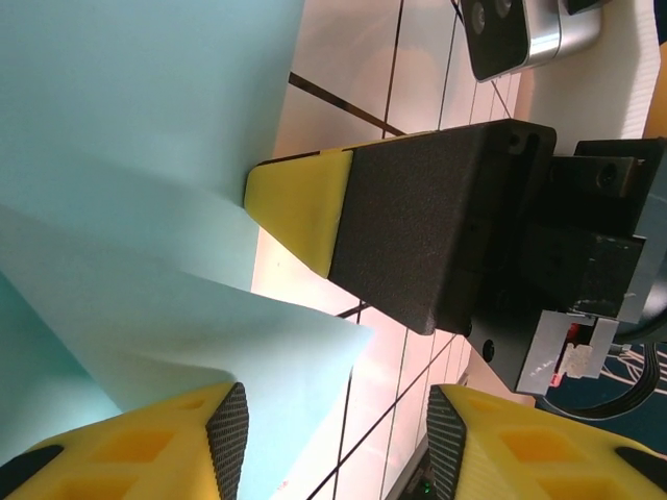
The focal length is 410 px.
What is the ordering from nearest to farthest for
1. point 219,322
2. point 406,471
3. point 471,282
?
point 471,282
point 219,322
point 406,471

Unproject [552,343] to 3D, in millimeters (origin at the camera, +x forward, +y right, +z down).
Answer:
(99, 54, 22)

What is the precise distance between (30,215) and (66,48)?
0.033 m

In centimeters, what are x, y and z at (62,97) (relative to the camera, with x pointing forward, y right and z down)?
(8.1, -5.3, -3.1)

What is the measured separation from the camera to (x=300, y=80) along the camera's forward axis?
147 mm

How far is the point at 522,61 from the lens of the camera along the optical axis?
12.4cm

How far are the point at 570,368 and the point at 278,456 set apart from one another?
0.430 ft

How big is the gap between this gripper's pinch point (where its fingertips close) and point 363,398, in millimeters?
183

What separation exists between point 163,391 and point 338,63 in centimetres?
13.6

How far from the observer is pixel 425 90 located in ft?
0.866

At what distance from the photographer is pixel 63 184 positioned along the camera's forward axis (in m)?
0.084

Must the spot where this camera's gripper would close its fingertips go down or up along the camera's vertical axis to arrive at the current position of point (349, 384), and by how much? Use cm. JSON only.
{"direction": "down", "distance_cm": 4.3}

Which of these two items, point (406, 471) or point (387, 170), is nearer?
point (387, 170)

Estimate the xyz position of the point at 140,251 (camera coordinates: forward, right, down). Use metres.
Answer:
(0.102, -0.048, 0.000)

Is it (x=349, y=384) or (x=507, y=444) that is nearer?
(x=507, y=444)

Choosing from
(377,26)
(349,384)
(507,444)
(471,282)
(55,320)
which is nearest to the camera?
(507,444)

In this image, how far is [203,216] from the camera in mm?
119

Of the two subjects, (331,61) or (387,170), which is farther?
(331,61)

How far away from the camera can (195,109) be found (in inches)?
4.30

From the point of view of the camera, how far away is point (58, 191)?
0.083m

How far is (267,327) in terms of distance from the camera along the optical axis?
0.157 m

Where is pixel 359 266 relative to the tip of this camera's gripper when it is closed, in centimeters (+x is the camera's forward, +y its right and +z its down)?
(1.7, 0.6, -3.1)

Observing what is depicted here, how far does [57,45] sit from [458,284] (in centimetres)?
10.3

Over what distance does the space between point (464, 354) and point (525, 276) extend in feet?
1.881

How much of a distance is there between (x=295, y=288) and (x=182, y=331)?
5.8cm

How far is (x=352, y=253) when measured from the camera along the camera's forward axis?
4.37 inches

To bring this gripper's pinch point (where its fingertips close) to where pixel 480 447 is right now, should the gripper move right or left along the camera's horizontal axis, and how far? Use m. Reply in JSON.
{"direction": "right", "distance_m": 0.023}
